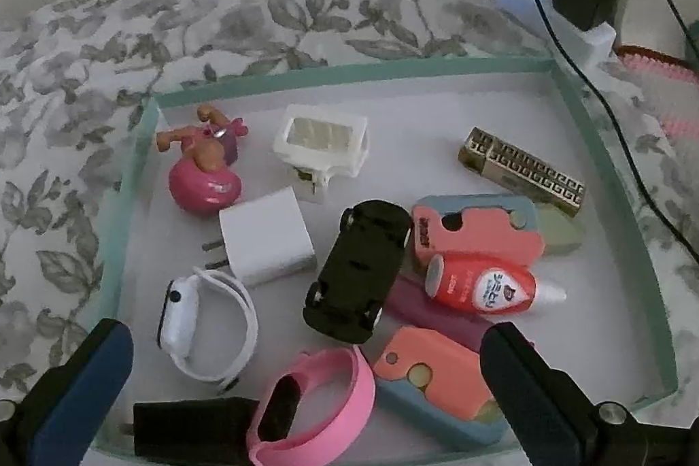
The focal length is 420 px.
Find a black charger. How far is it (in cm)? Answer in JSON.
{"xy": [185, 431], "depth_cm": 15.5}
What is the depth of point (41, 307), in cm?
24.0
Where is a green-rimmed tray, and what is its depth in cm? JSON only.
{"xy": [594, 156], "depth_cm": 21.8}
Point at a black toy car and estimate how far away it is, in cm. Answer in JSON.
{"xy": [360, 270], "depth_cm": 19.4}
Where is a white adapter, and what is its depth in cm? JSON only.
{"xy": [267, 241], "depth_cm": 20.9}
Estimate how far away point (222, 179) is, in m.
0.232
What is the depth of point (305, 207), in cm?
24.8
